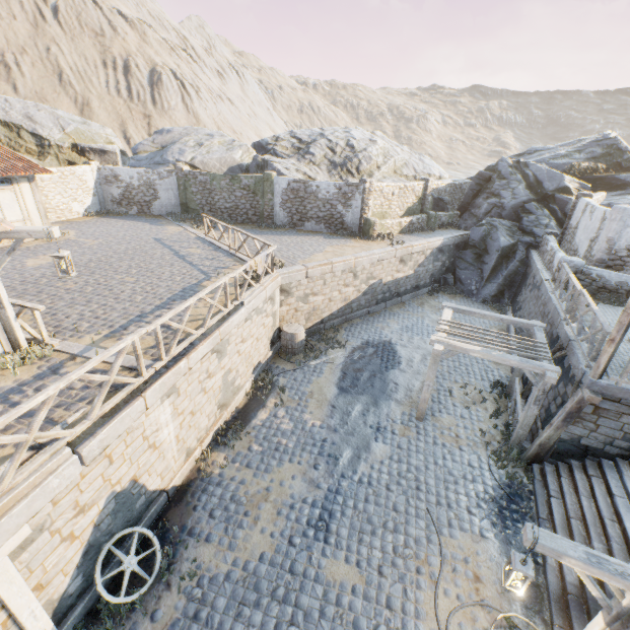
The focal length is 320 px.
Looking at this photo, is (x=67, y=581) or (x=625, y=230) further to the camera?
(x=625, y=230)

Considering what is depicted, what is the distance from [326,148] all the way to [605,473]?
26662mm

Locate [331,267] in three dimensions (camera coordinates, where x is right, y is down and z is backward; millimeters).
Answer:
(726, -2168, -14645)

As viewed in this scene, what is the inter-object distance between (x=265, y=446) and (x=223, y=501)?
1.88 m

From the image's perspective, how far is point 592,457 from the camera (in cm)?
849

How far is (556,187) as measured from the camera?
784 inches

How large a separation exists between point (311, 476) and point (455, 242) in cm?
1766

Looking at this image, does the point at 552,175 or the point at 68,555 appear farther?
the point at 552,175

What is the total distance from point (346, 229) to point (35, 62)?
46.0 meters

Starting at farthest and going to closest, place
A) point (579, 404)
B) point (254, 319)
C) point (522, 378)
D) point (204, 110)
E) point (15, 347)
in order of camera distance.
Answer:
1. point (204, 110)
2. point (522, 378)
3. point (254, 319)
4. point (579, 404)
5. point (15, 347)

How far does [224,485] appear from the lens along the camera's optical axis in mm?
8393

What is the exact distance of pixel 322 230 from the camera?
2047cm

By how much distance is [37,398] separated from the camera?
466cm

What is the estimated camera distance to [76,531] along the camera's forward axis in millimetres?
5568

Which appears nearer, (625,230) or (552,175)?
(625,230)

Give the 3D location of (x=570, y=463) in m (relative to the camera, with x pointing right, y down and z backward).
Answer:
(6.86, 3.97, -8.75)

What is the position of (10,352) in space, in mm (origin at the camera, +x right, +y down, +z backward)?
(-6888, 840, -7308)

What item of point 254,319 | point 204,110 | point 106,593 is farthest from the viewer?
point 204,110

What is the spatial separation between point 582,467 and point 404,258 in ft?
39.7

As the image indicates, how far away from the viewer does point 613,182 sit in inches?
876

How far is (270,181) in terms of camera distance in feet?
65.3

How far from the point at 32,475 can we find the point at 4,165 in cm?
1580

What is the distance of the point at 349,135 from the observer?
2940 centimetres
